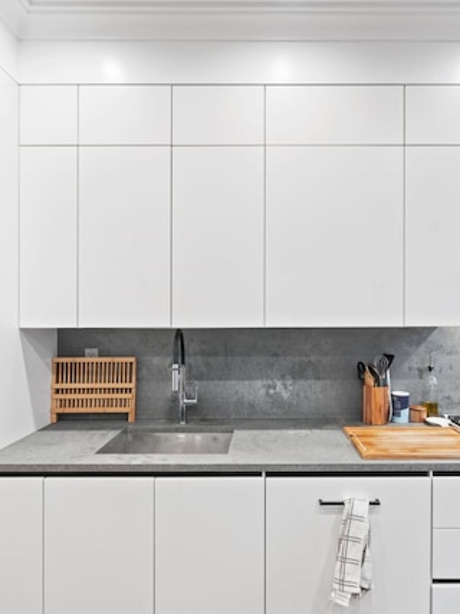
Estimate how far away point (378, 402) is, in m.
2.40
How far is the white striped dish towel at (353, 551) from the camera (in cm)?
178.5
